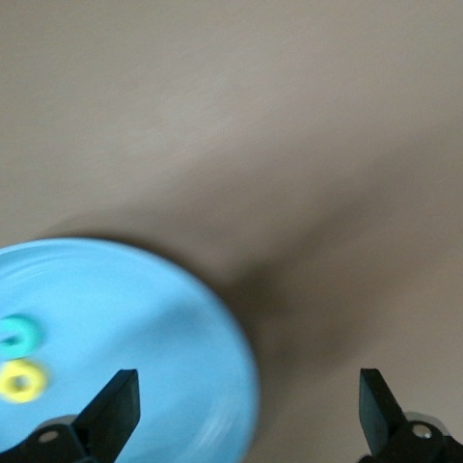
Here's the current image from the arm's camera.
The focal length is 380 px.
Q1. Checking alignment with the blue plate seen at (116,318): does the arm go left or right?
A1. Left, judging by the image.

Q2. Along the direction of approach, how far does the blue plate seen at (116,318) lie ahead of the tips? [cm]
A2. It's 6.2 cm.

